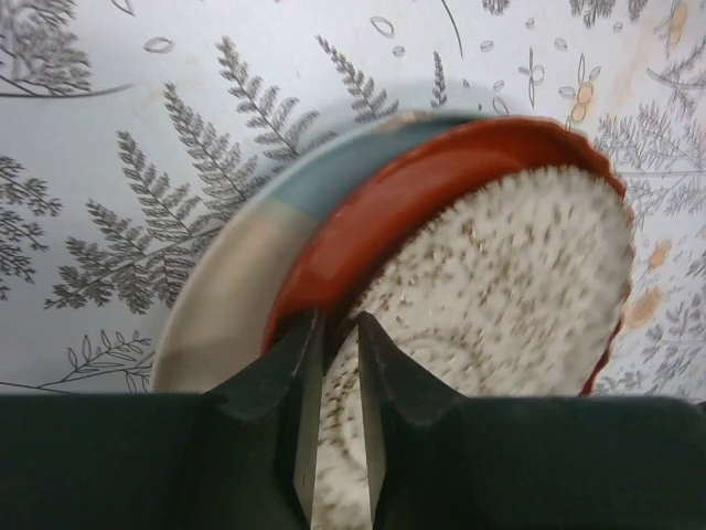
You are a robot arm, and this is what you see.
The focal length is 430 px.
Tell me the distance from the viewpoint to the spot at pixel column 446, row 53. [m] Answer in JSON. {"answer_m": 0.148}
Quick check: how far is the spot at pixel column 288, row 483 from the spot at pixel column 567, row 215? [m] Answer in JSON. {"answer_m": 0.164}
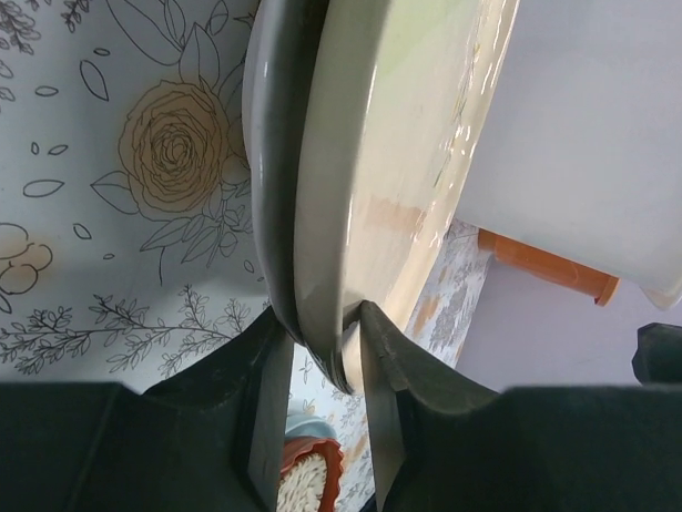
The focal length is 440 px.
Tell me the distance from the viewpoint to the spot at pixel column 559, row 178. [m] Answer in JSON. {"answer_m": 0.275}
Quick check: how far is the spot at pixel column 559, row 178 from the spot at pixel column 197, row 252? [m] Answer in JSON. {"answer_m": 0.231}
